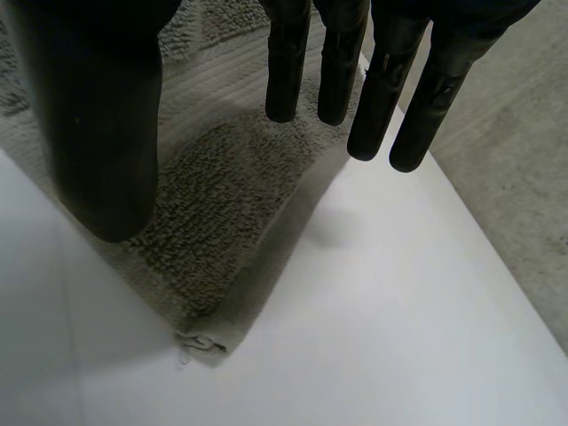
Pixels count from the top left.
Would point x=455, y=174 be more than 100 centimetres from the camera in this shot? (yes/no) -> no
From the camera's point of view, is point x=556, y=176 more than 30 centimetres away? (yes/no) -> yes
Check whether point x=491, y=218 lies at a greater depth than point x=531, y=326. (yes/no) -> yes
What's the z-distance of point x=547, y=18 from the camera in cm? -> 47.2 centimetres.
